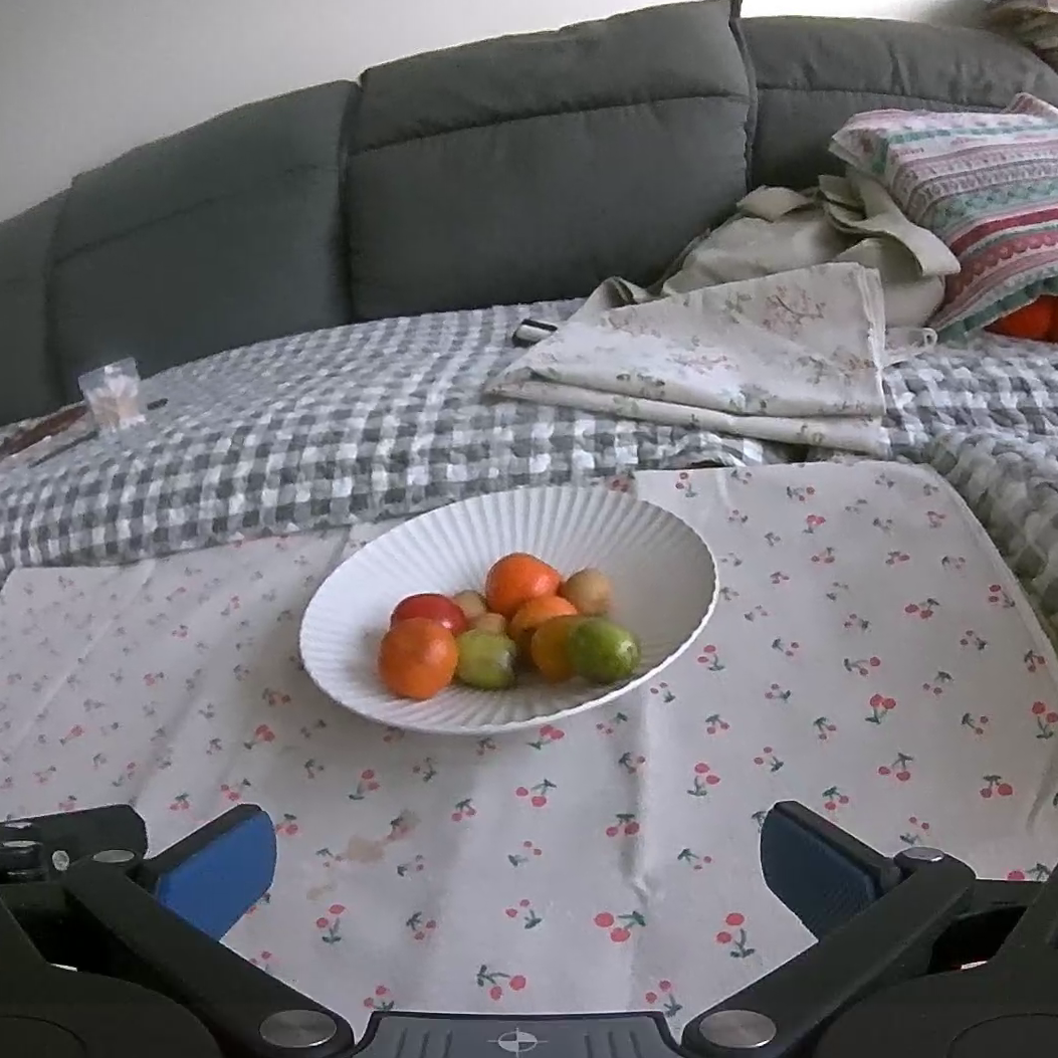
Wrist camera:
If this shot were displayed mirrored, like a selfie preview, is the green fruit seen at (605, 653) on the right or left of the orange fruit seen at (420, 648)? left
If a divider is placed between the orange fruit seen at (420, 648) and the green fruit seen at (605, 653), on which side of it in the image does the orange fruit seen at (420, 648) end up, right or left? left
